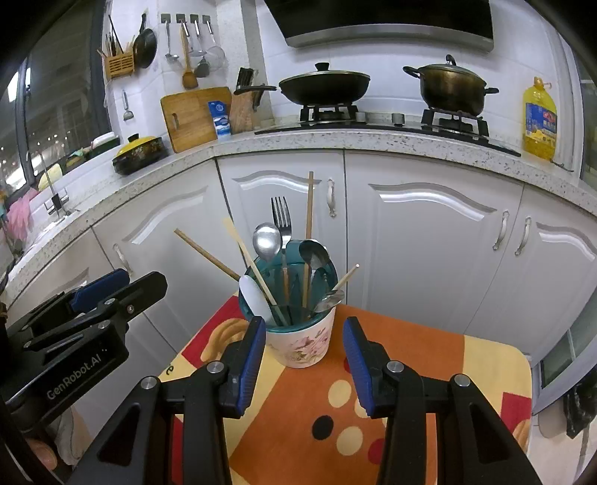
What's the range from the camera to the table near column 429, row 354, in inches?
11.4
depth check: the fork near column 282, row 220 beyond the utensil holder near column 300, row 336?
Yes
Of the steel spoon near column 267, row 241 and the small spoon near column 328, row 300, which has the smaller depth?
small spoon
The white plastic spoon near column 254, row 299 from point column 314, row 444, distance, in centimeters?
19.6
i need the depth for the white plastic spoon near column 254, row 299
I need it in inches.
9.3
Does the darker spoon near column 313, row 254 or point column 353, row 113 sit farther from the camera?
point column 353, row 113
